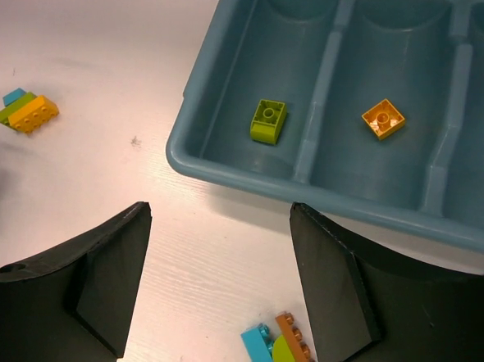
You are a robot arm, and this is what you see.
Question: If I drag the small cyan-blue plastic toy brick @ (257, 341) straight toward the yellow brick @ (34, 114), which way does it move in the image, left or right? Answer in JSON.
Answer: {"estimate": "left"}

Question: Would an on-camera flash light the yellow brick @ (34, 114) more strongly than the small cyan-blue plastic toy brick @ (257, 341)? Answer in JSON.
Answer: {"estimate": "no"}

Question: If the image were spun a whole turn in its own plane, would the small cyan-blue plastic toy brick @ (257, 341) lie to the right or left of the yellow brick @ (34, 114)? Answer in JSON.
Answer: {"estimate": "right"}

